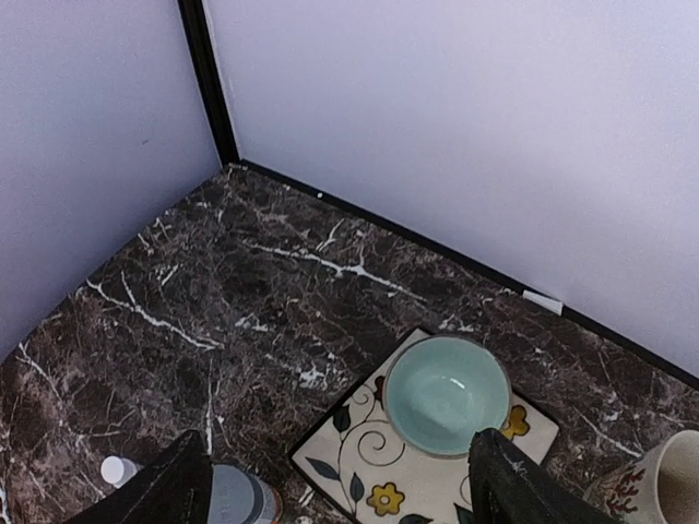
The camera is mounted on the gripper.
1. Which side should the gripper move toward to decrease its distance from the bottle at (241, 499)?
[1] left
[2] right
[1] left
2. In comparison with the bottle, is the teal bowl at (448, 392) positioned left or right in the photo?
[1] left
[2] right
[2] right
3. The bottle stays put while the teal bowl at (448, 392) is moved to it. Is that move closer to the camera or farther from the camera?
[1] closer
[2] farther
[1] closer
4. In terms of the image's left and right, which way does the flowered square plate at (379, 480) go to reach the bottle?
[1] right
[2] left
[2] left
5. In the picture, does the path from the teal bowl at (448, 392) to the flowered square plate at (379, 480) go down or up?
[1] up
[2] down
[2] down
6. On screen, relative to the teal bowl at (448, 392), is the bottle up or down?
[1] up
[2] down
[2] down
